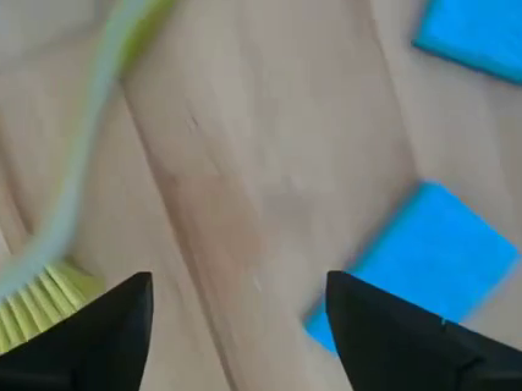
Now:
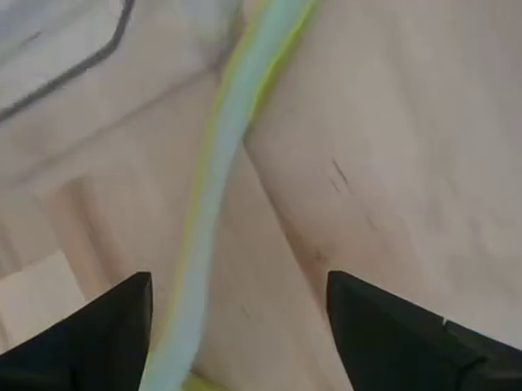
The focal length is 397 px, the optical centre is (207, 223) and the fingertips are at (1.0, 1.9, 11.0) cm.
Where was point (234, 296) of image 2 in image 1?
[104, 205]
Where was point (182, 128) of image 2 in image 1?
[72, 70]
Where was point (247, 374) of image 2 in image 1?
[109, 263]
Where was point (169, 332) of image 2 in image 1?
[47, 226]
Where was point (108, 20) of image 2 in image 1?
out of view
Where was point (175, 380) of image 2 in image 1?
[46, 256]
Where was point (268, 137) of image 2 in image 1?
[141, 89]
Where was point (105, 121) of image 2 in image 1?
[9, 54]
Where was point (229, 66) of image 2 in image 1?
[108, 20]
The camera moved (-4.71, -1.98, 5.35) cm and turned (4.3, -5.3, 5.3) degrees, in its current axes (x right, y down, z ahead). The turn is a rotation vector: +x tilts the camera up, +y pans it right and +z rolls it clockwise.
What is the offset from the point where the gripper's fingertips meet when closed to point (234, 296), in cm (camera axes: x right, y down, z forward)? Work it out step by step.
Same point in image 1: (104, 205)
Lens distortion: small
Without the rotation = (104, 205) rotated by (-4.3, 5.3, -5.3) degrees = (143, 243)
Shift in x = 143 − 234 = -91 px
Pixels from centre = 143 − 207 = -64 px
Depth = (focal length × move right − pixels from centre × move ahead) ÷ shift = (397 × (-4.71) − (-64) × 5.35) ÷ (-91) = (-1869.87 − (-342.4)) ÷ (-91) = -1527.47 ÷ (-91) = 16.8 cm
Right of the camera = (x − centre x) × depth ÷ focal length = (234 − 207) × 16.8 ÷ 397 = 1.1 cm
Down from the camera = (y − centre y) × depth ÷ focal length = (296 − 223) × 16.8 ÷ 397 = 3.1 cm
Offset = (right, down, depth) − fingertips = (1.1, 3.1, 16.8) − (1.0, 1.9, 11.0) = (0.1, 1.2, 5.8) cm
Between the fingers? no
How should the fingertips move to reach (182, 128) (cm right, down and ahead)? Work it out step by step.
Same point in image 1: (72, 70)
Lens distortion: small
Without the rotation = (72, 70) rotated by (-4.3, 5.3, -5.3) degrees = (103, 118)
Shift in x = 103 − 182 = -79 px
Pixels from centre = 103 − 207 = -104 px
Depth = (focal length × move right − pixels from centre × move ahead) ÷ shift = (397 × (-4.71) − (-104) × 5.35) ÷ (-79) = (-1869.87 − (-556.4)) ÷ (-79) = -1313.47 ÷ (-79) = 16.6 cm
Right of the camera = (x − centre x) × depth ÷ focal length = (182 − 207) × 16.6 ÷ 397 = -1.0 cm
Down from the camera = (y − centre y) × depth ÷ focal length = (128 − 223) × 16.6 ÷ 397 = -4.0 cm
Offset = (right, down, depth) − fingertips = (-1.0, -4.0, 16.6) − (1.0, 1.9, 11.0) = (-2.0, -5.9, 5.6) cm
Between the fingers? no
